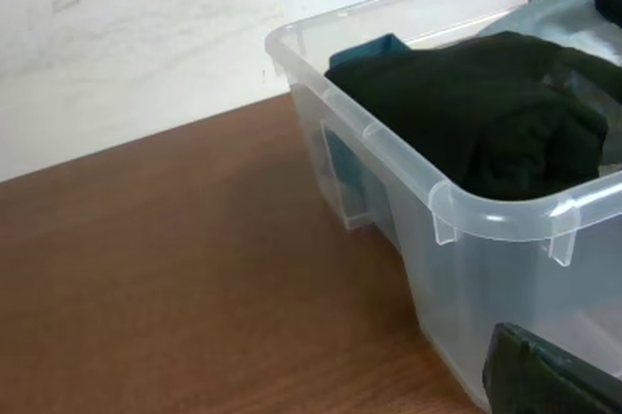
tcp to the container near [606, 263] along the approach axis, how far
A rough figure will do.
4 inches
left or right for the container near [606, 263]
right
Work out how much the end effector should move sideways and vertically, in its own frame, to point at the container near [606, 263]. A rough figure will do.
6 inches right, then 2 inches down
